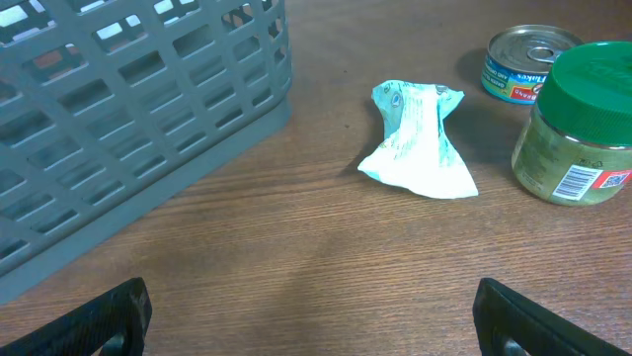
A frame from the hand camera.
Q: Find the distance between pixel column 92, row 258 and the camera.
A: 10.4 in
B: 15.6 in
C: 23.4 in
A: A
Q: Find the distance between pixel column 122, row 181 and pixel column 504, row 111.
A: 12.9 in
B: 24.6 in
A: A
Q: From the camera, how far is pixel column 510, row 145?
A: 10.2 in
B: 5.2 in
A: A
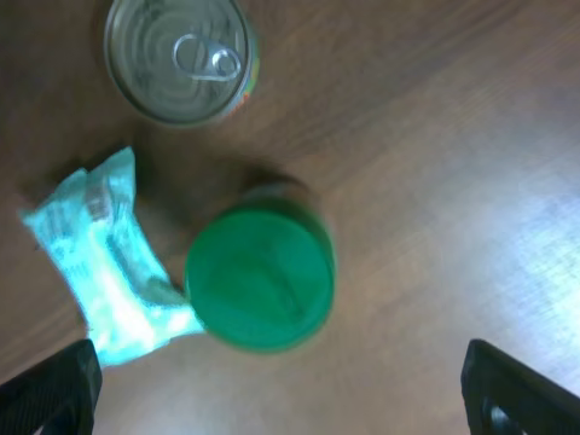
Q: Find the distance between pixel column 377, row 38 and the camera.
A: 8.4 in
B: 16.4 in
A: A
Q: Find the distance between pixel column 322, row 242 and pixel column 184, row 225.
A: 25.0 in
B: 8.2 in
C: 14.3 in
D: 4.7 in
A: D
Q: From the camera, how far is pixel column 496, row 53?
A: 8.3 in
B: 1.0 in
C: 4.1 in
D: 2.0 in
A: A
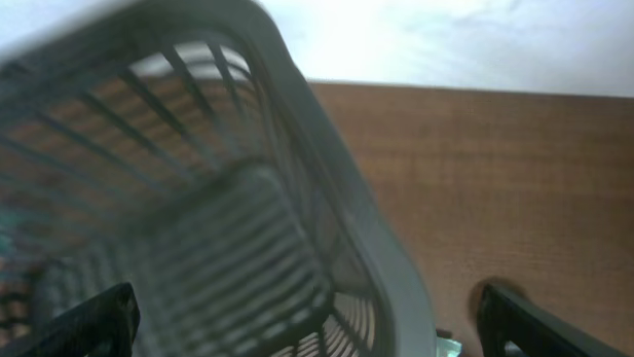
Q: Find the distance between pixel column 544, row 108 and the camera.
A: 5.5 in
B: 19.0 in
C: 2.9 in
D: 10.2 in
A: B
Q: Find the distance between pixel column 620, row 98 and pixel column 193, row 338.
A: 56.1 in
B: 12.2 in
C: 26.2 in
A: C
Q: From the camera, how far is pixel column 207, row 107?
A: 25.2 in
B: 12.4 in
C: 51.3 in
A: B
